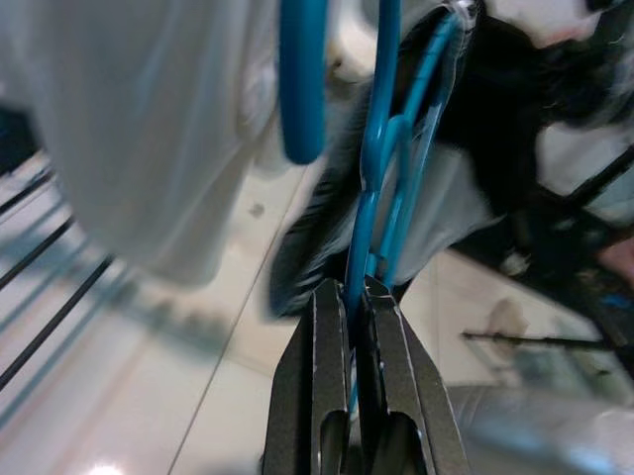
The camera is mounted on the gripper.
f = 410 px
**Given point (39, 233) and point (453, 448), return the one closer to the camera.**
Point (453, 448).

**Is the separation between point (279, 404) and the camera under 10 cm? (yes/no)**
Yes.

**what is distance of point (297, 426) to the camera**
6.5 cm.

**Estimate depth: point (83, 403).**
71.0 cm.

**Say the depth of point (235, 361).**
85.2 cm.

